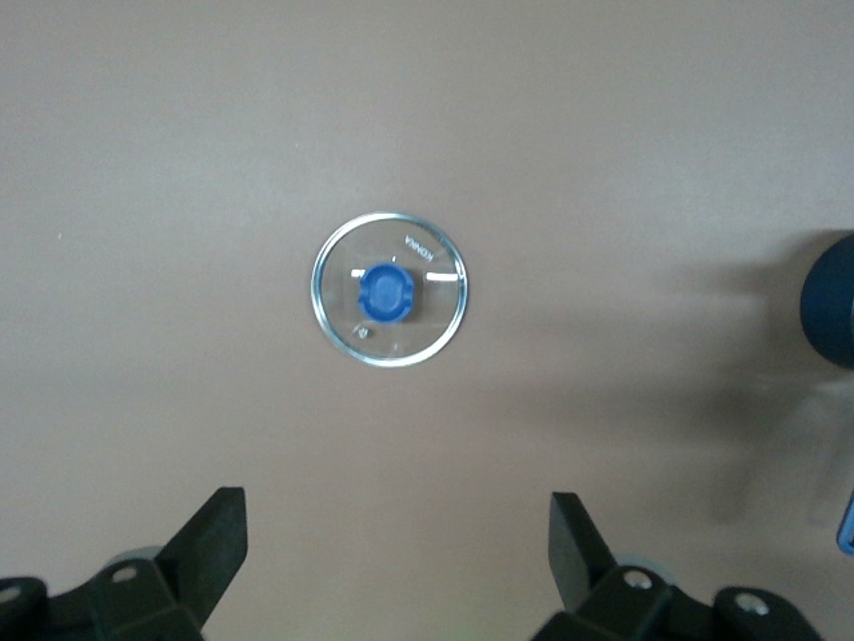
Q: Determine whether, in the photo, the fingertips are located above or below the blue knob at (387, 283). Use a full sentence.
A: In the photo, the fingertips are below the blue knob at (387, 283).
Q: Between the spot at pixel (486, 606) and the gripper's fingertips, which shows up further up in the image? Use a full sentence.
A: The gripper's fingertips are further up in the image.
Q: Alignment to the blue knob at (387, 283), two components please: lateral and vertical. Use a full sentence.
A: Depth aside, aligning with the blue knob at (387, 283) needs a move of 3.4 cm left and 7.3 cm up.
